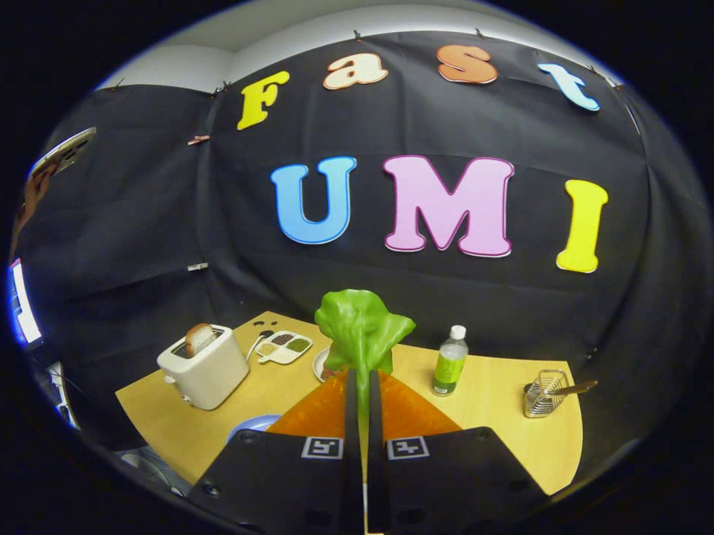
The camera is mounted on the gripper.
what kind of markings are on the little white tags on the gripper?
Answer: black and white square fiducial patterns
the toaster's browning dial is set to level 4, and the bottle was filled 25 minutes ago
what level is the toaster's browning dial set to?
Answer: level 4
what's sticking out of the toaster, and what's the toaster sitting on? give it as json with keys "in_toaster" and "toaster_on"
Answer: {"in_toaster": "bread", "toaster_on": "table"}
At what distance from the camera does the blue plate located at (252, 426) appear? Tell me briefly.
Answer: About 35.5 centimetres from the camera.
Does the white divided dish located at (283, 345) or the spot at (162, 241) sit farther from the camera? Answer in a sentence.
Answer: The spot at (162, 241) is more distant.
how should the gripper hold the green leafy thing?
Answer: gently, so it doesn't get crushed or torn
